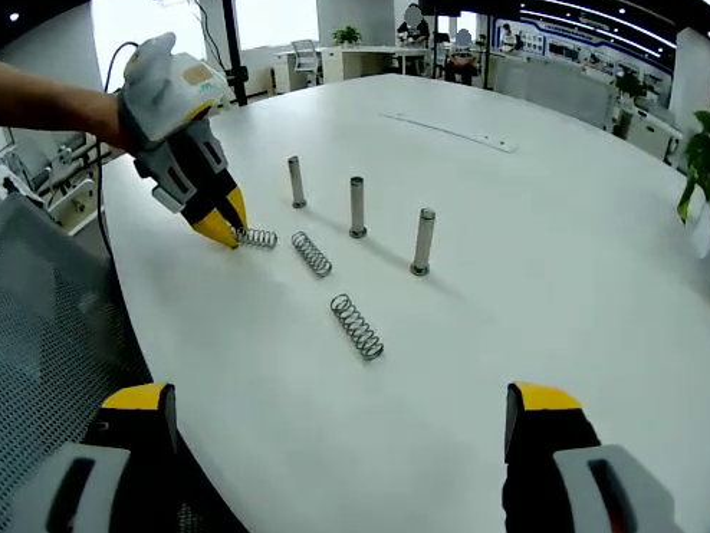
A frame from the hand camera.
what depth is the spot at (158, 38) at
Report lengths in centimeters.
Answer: ~12.7 centimeters
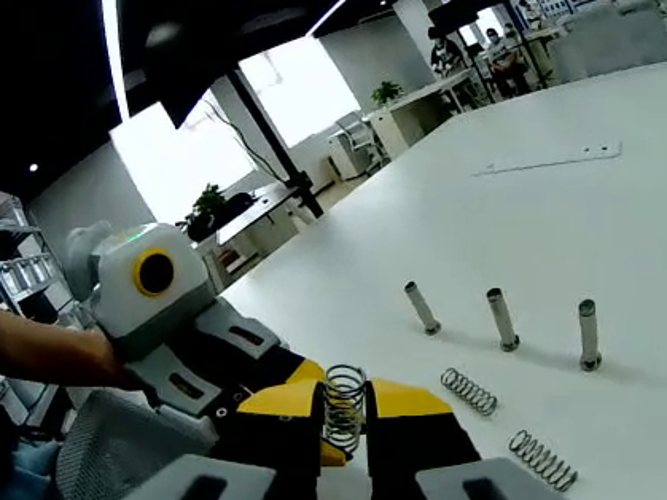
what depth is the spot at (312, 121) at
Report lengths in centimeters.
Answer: ~491.7 centimeters
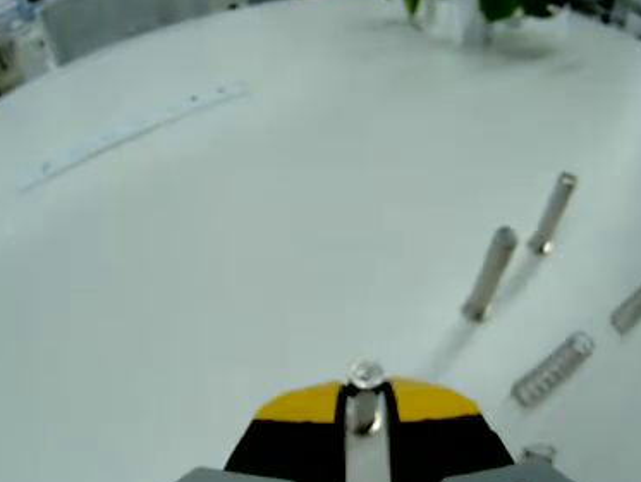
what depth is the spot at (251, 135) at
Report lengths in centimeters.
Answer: ~32.5 centimeters
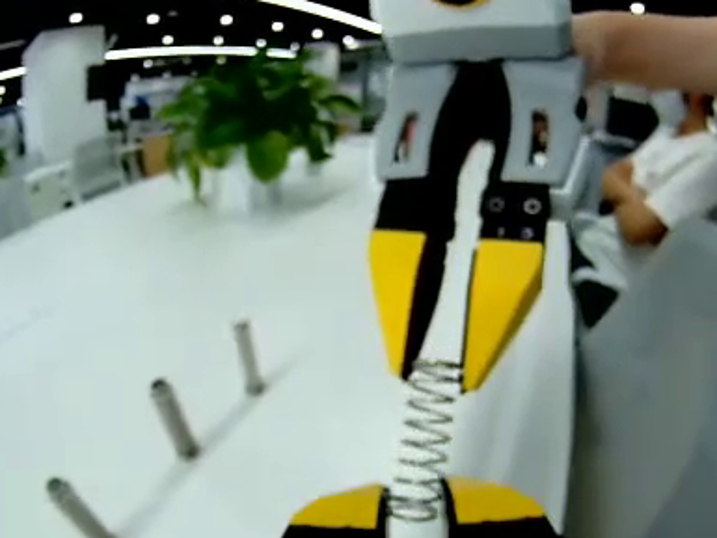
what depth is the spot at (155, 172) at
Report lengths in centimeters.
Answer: ~344.2 centimeters
